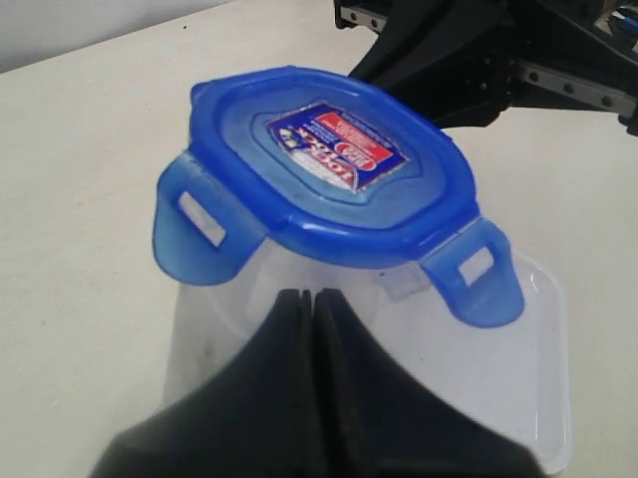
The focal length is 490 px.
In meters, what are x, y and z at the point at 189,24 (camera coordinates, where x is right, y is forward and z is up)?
(-0.155, 0.605, 0.235)

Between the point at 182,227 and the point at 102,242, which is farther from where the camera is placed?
the point at 102,242

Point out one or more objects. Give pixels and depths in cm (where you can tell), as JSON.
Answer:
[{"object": "clear wall", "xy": [518, 368]}, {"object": "lid", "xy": [329, 169], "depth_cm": 13.4}]

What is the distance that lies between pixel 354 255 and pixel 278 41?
1.889ft

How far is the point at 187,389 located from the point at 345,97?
7.24 inches

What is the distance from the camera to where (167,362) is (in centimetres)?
27.4

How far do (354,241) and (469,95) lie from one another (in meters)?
0.120

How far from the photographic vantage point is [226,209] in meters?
0.122

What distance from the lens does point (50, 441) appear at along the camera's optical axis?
23.0cm

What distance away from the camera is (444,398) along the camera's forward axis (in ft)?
0.997

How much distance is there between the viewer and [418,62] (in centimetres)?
18.9

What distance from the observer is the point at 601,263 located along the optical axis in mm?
456

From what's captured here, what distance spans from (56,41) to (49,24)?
0.063 feet

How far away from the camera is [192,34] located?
58.9 centimetres

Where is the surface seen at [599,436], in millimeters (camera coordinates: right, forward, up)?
(178, 313, -139)

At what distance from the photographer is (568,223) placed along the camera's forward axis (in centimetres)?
49.3

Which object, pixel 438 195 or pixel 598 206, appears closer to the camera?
pixel 438 195

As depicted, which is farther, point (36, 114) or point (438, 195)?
point (36, 114)
